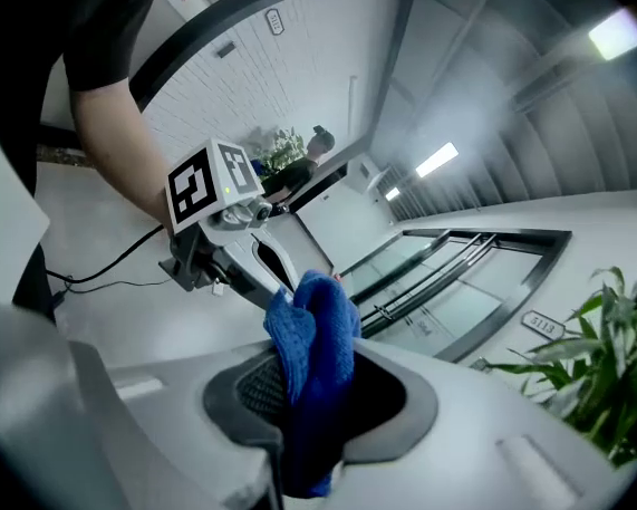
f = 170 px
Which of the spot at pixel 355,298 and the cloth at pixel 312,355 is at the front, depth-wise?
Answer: Closer: the cloth at pixel 312,355
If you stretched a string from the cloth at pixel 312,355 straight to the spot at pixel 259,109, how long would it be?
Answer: Roughly 244 centimetres.
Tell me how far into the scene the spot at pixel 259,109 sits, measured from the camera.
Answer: I'd estimate 159 centimetres.
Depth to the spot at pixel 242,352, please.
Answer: Somewhere near 8 centimetres.
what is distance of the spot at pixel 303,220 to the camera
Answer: About 618 centimetres from the camera.
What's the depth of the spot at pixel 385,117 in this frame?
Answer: Estimated at 256 centimetres.
